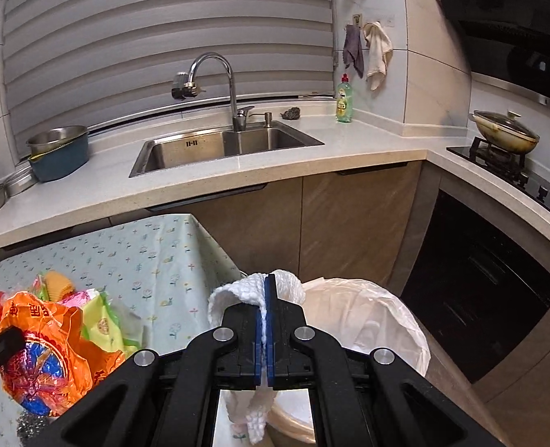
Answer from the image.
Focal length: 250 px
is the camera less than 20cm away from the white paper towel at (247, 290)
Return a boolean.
true
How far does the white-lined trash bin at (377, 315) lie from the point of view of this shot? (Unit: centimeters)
37.3
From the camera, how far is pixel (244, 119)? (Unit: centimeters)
96.4
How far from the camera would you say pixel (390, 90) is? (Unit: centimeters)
84.7
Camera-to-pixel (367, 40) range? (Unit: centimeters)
80.7
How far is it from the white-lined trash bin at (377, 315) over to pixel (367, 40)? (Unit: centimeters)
103.4
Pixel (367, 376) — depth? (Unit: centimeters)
6.4
